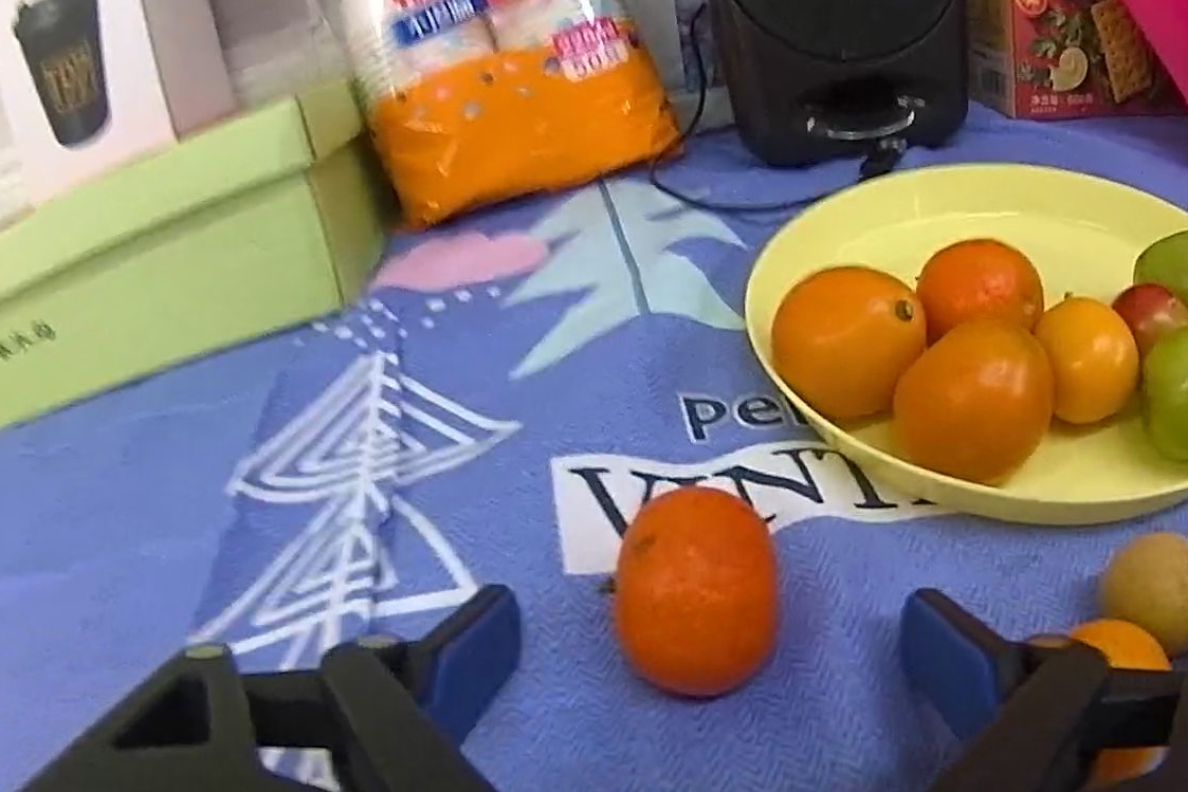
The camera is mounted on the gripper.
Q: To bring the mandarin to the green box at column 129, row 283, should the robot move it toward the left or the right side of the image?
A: Left
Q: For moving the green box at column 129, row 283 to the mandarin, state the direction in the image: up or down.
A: Down
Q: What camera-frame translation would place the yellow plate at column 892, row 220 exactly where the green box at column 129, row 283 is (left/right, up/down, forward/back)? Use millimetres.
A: Left by 326 mm, down by 20 mm and back by 28 mm
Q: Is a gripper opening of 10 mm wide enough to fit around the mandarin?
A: No
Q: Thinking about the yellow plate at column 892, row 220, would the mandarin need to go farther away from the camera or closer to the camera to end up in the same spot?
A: Farther
